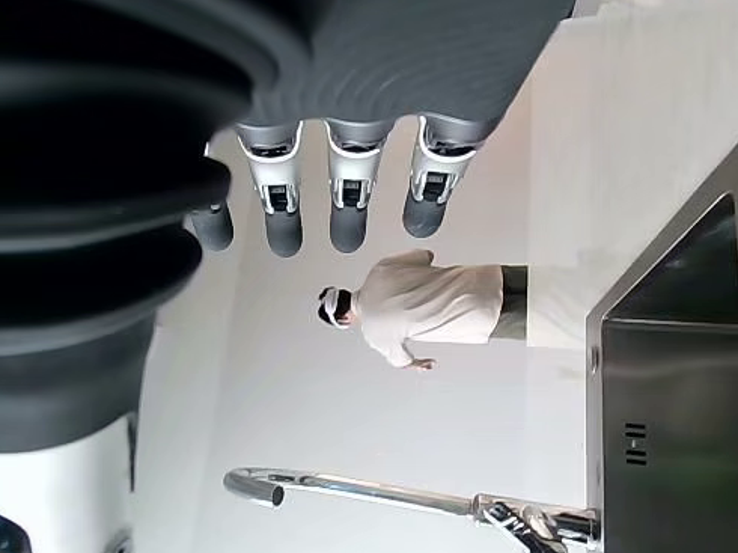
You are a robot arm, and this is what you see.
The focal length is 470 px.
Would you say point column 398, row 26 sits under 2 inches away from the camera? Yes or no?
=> no
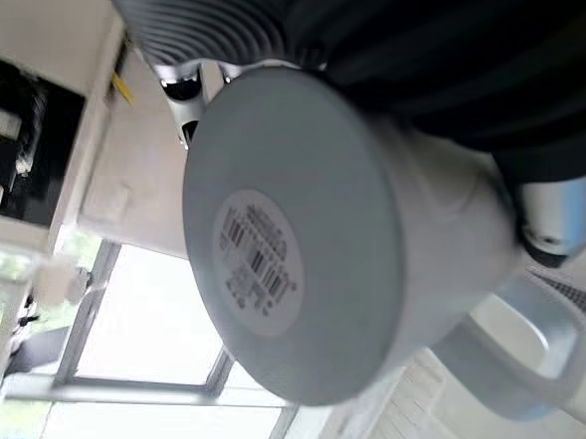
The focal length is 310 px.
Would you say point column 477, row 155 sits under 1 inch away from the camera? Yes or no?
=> no
